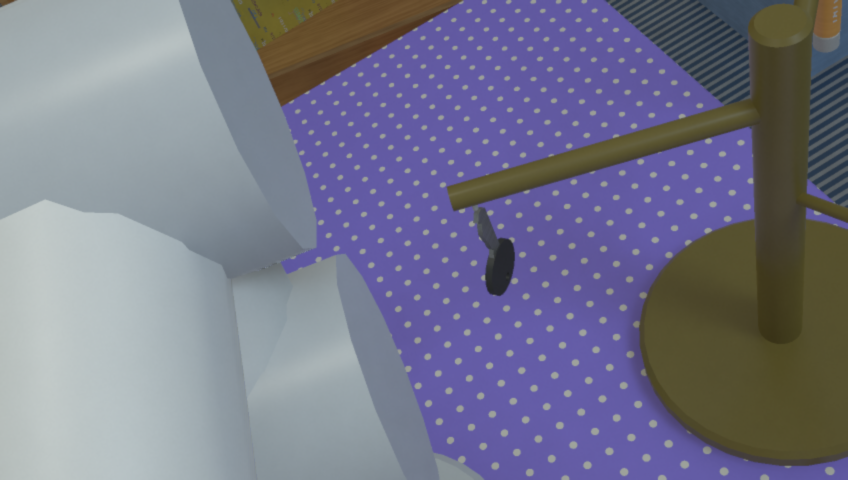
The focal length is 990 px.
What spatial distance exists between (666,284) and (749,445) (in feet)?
0.333

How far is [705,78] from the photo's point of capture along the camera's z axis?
1.766m

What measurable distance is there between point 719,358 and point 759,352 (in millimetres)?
20

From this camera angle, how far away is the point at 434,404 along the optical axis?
0.555m

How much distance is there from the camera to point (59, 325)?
23.8 centimetres

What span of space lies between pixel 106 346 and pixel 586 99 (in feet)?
1.544

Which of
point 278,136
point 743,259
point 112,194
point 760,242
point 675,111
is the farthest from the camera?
point 675,111

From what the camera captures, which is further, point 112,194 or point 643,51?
point 643,51

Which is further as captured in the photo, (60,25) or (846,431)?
(846,431)

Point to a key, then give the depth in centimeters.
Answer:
(497, 255), 42.2 centimeters

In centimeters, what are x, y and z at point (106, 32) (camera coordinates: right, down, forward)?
(-8.0, -5.2, 25.0)

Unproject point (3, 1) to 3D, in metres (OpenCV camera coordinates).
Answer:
(-0.606, -0.344, 1.426)

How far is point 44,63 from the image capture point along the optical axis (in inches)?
9.88

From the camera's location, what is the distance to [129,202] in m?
0.252

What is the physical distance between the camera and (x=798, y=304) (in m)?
0.477

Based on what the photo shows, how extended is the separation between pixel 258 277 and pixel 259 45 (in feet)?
4.719

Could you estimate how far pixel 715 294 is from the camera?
53.0 cm

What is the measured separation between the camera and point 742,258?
538 millimetres
